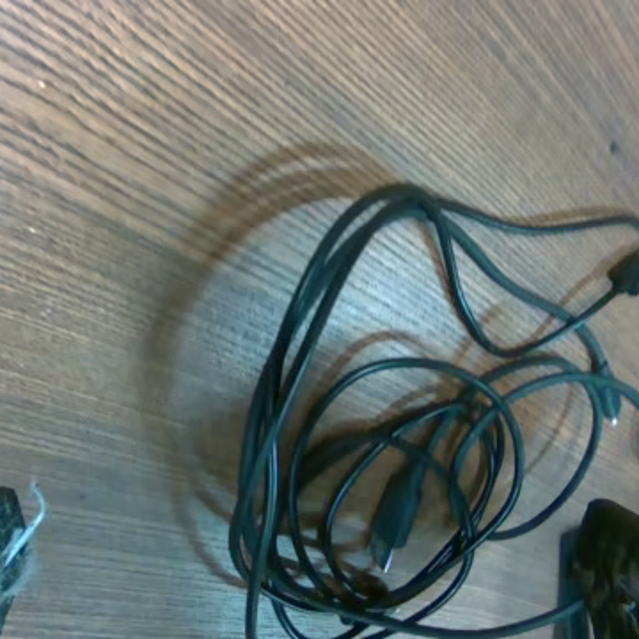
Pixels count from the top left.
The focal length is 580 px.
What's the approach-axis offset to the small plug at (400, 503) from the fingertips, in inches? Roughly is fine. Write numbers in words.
Four inches.
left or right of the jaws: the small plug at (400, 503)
Right.
